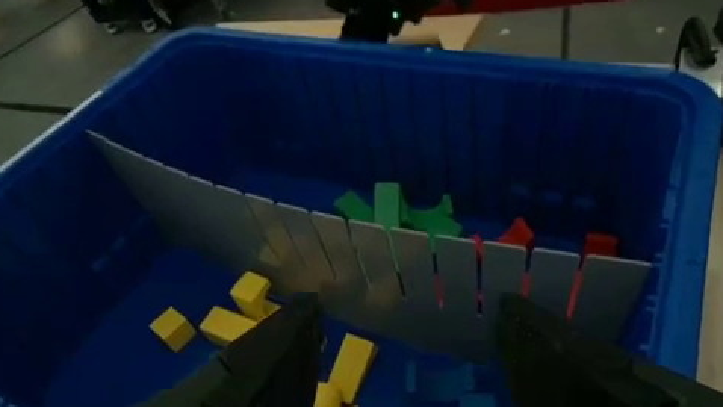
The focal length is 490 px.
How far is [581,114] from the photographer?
41.6 centimetres

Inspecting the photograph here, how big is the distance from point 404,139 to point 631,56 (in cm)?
187.2

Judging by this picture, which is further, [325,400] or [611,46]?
[611,46]

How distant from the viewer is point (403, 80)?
1.573 ft

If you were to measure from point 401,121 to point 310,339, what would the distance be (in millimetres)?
444

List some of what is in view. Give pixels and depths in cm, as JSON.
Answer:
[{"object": "grey ridged divider", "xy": [366, 256], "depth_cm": 37.9}]

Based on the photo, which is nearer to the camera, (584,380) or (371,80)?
(584,380)

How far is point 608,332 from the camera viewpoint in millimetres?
326

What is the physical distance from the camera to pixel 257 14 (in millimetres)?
3309

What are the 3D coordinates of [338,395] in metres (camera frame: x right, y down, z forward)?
(-0.020, 0.166, 0.415)

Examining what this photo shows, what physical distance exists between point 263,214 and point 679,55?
66.9 centimetres

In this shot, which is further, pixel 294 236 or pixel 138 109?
pixel 138 109

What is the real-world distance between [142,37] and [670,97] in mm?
3824

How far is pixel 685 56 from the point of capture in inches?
27.12

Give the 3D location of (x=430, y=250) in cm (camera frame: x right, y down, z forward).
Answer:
(4.8, 3.3, 33.8)

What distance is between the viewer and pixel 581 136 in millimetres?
428

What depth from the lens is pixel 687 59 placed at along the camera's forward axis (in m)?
0.680

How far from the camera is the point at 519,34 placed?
2335 millimetres
